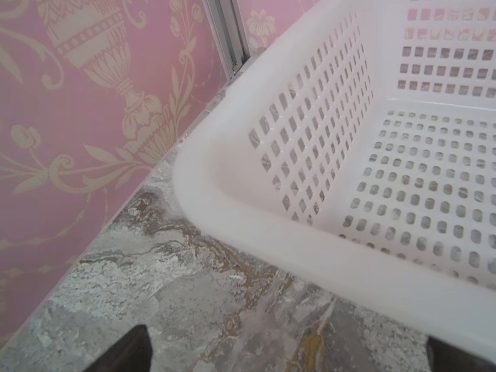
Q: Which direction and how far sideways to align the fingertips with the white basket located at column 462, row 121? Report lengths in cm. Reply in plain English.
A: Something like 14.8 centimetres to the right.
Q: How much up-down offset separates the white basket from the TCP's approach line in the tool frame? Report lengths in cm. Reply in plain English.
A: Roughly 1.8 centimetres up.
Q: What's the remaining forward stroke to the white basket? Report lengths in cm. Reply in plain English.
A: That'd be 17.4 centimetres.
